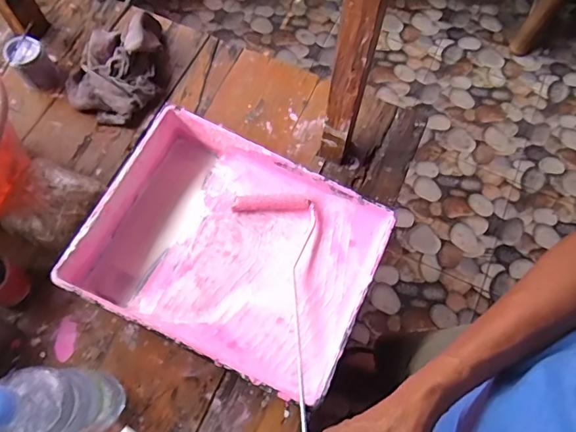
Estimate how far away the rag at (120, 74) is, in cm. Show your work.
Opposite edges: (130, 18), (130, 118)
Physical size ≈ 15.9 cm
Size in pixels = 118 − 18 = 100 px
Focal length ≈ 450 px
Depth = focal length × physical size / size in pixels = 450 × 15.9 / 100 = 71.5 cm
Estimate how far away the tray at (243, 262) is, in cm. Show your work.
Opposite edges: (106, 190), (356, 314)
Physical size ≈ 37.4 cm
Size in pixels = √((356 − 106)² + (314 − 190)²) = 279 px
Depth = focal length × physical size / size in pixels = 450 × 37.4 / 279 = 60.3 cm
